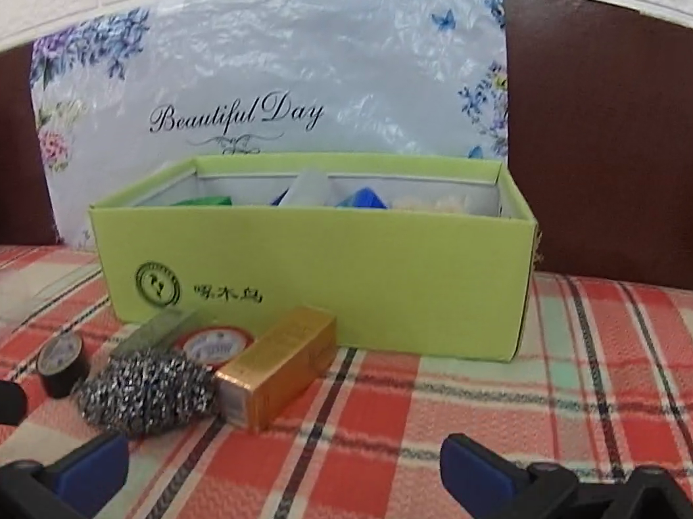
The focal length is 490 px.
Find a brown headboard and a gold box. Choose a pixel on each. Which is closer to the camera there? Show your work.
Brown headboard: pixel (610, 141), depth ≈ 31.7 cm
Gold box: pixel (278, 366), depth ≈ 23.7 cm
Compare the depths: 23.7 < 31.7
Closer: gold box
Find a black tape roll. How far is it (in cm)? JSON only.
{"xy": [62, 362], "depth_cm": 27.2}
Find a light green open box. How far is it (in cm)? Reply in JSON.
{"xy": [314, 279], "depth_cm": 28.0}
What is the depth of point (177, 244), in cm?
29.7
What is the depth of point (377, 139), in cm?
38.5
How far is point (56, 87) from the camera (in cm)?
45.0
